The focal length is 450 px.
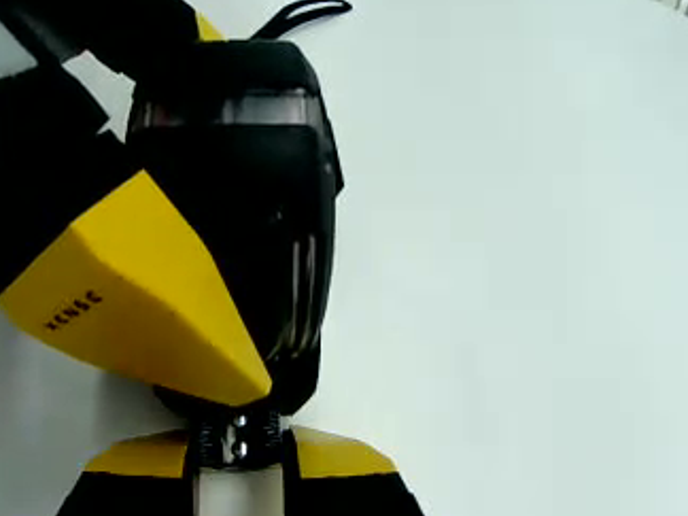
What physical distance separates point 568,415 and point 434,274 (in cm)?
7.9

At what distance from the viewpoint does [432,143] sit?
0.210 meters

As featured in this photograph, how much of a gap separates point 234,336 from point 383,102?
0.583 feet

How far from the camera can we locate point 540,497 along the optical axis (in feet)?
0.440

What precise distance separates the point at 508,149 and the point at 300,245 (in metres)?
0.173

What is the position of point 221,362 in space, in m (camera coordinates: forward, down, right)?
(0.070, 0.017, -0.019)

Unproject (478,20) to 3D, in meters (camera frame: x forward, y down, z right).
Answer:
(0.294, -0.170, 0.110)

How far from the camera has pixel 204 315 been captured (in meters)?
0.066

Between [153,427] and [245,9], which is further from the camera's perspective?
[245,9]

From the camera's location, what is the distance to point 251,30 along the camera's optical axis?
0.240 m

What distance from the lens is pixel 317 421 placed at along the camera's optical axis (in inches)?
5.35

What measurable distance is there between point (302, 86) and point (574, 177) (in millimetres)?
191

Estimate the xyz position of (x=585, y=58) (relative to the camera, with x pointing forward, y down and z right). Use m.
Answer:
(0.301, -0.148, 0.204)

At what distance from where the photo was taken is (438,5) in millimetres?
295

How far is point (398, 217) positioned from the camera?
18.3 centimetres

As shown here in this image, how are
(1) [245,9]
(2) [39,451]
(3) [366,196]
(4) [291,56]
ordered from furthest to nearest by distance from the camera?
(1) [245,9] > (3) [366,196] > (2) [39,451] > (4) [291,56]

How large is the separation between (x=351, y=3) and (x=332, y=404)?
0.845ft

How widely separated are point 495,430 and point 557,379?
35 mm

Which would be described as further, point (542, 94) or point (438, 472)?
point (542, 94)

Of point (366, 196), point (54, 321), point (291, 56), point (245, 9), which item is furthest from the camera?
point (245, 9)

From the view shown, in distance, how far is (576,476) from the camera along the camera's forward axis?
13.9 cm

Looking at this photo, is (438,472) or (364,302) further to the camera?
(364,302)

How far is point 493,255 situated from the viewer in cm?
18.2
